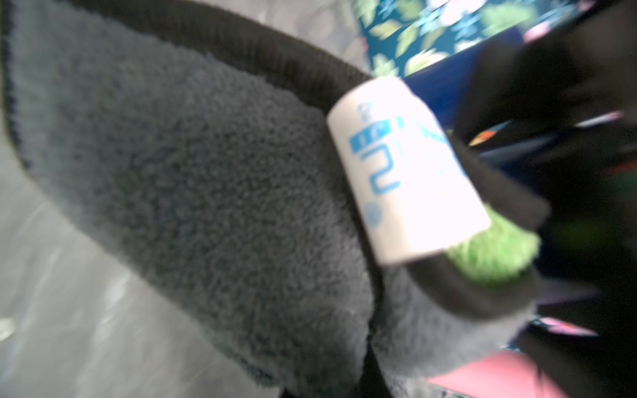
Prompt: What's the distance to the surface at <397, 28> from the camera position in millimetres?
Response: 435 mm

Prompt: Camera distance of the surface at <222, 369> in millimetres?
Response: 168 mm

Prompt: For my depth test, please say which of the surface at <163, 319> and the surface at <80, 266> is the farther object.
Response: the surface at <163, 319>

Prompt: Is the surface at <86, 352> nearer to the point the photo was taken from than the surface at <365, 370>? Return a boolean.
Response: false

